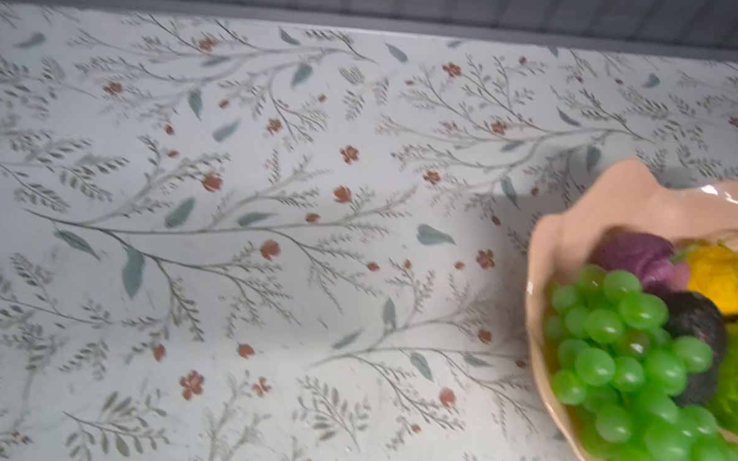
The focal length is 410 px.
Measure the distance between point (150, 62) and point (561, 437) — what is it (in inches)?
17.52

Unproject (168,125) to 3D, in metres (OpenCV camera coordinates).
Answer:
(-0.171, -0.082, 0.358)

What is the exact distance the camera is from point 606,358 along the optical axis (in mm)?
219

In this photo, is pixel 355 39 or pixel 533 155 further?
pixel 355 39

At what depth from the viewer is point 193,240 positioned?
1.028 feet

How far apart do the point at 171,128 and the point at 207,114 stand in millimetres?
32

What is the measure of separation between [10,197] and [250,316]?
0.204 metres

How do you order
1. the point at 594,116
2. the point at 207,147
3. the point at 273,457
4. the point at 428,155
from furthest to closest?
1. the point at 594,116
2. the point at 428,155
3. the point at 207,147
4. the point at 273,457

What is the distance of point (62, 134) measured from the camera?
1.120 feet

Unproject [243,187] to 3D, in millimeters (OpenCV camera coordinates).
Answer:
(-103, -32, 341)

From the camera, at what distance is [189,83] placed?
0.382 m

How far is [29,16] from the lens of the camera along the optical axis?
1.292ft

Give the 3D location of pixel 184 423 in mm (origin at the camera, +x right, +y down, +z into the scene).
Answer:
(-119, 116, 256)

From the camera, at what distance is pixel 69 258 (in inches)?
11.62

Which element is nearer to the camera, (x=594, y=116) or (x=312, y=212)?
(x=312, y=212)

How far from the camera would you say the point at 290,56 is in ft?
1.353

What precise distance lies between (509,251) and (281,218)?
0.611 ft

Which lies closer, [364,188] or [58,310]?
[58,310]

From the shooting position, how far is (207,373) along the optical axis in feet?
0.892

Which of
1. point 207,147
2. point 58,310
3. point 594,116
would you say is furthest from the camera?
point 594,116

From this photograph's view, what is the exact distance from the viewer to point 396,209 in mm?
350

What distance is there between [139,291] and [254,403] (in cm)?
11.3

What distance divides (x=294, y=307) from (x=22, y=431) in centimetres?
18.1
